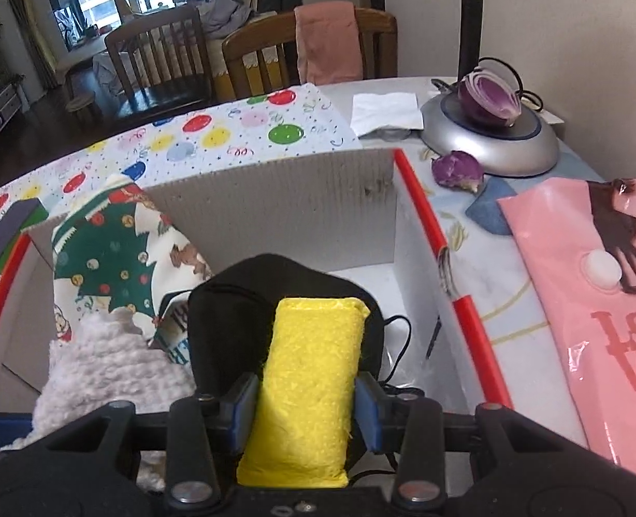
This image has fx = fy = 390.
Camera-to-surface at x=386, y=8 range, in inches? Just the number.

34.4

Need the camera-distance difference: the surface at x=590, y=355 minus the surface at x=383, y=419. Use inches. Just the number.

4.6

Estimate depth: the surface at x=185, y=266. Use inches. Just the number.

8.4

Depth estimate for the surface at x=512, y=223, please. Use inches. Just the number.

12.4

